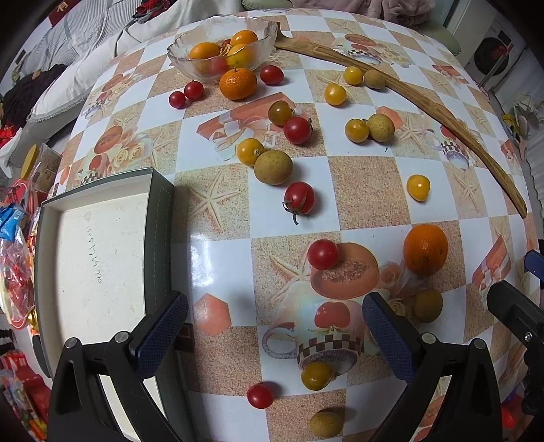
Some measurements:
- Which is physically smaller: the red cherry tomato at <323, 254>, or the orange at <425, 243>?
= red cherry tomato
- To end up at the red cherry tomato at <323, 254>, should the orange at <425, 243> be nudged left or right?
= left
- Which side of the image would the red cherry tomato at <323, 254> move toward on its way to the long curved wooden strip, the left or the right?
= right
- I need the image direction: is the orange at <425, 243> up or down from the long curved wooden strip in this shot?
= down
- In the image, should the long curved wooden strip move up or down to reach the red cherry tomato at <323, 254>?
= down
